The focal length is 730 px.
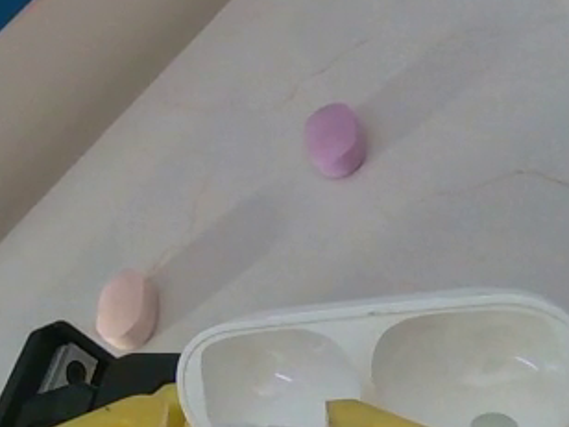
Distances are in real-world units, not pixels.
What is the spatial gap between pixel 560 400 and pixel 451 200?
0.41m

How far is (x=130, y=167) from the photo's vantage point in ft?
2.20

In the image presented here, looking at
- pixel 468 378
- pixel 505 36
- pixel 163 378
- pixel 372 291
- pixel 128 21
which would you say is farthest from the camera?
pixel 128 21

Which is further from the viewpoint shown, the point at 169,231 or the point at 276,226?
the point at 169,231

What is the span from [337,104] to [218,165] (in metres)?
0.12

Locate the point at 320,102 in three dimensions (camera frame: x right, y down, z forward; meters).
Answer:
(0.029, -0.093, 0.606)

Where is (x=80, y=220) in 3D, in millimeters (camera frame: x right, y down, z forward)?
(-187, 7, 654)

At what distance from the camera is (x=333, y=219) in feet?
1.72

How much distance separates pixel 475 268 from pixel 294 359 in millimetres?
364

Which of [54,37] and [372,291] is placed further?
[54,37]

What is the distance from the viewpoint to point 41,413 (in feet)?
0.47

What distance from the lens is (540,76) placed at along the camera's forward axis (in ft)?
1.70

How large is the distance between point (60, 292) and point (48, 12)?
0.29 meters

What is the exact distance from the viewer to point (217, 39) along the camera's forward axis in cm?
73.5

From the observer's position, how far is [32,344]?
16.4 centimetres

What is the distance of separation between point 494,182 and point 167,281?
0.25 metres

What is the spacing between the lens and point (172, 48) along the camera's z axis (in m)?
0.81

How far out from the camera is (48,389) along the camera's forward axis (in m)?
0.16

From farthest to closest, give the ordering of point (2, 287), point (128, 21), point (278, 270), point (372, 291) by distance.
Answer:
point (128, 21) > point (2, 287) > point (278, 270) > point (372, 291)

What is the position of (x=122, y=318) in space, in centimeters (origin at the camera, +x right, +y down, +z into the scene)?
(-11.7, 7.6, 52.4)

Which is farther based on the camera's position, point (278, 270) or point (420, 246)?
point (278, 270)

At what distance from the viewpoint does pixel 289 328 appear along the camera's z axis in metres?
0.10

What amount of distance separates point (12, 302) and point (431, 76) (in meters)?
0.40
